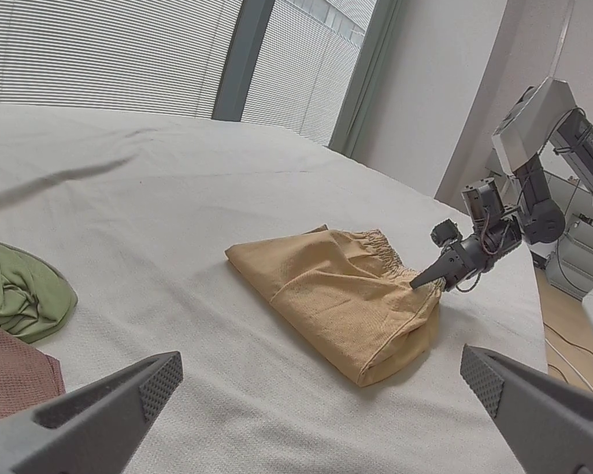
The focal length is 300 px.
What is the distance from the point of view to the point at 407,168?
6.864 feet

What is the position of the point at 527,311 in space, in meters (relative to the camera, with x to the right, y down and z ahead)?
(0.484, 0.171, 0.526)

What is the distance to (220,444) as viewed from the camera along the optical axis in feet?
0.674

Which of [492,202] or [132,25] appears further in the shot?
[132,25]

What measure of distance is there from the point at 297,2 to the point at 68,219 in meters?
1.673

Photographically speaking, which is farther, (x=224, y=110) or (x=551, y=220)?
(x=224, y=110)

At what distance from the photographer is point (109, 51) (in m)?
0.931

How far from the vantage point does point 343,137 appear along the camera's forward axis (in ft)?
6.998

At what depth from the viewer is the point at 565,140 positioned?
12.33 inches

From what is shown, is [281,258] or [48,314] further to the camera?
[281,258]

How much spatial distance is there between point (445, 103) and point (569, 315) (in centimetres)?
175.7

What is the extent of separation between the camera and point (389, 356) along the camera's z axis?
12.10 inches

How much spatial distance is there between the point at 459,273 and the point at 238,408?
0.336 meters

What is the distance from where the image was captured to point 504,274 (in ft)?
2.180

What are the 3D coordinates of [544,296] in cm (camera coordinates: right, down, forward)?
(180.1, 48.1, 176.9)

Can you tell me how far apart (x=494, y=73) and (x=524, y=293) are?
6.790 ft

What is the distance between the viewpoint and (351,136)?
2.155m

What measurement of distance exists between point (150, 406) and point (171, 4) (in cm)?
146.6

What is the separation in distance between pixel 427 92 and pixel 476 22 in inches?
24.83

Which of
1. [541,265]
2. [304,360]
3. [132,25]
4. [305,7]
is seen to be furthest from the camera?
[541,265]

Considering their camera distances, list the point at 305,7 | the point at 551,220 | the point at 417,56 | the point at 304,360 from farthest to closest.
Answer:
1. the point at 417,56
2. the point at 305,7
3. the point at 551,220
4. the point at 304,360

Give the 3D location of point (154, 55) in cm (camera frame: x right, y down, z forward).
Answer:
(-62.5, -76.2, 108.3)

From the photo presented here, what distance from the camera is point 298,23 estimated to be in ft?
4.811
